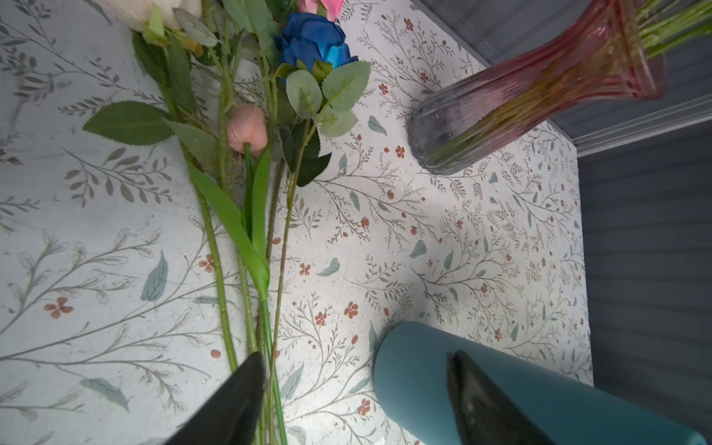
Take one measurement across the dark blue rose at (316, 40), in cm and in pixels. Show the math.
Actual size: about 6.2 cm
Endpoints: (275, 45), (345, 37)
Size in pixels = sqrt((345 - 275)^2 + (45 - 37)^2) = 70 px
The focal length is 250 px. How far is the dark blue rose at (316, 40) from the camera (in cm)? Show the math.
Distance from the camera = focal length * actual size / size in pixels = 250 * 6.2 / 70 = 22.1 cm
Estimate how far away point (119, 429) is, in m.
0.170
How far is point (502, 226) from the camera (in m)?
0.442
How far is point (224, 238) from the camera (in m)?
0.216
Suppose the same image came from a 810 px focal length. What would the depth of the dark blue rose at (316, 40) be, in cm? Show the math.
Distance from the camera = focal length * actual size / size in pixels = 810 * 6.2 / 70 = 71.7 cm
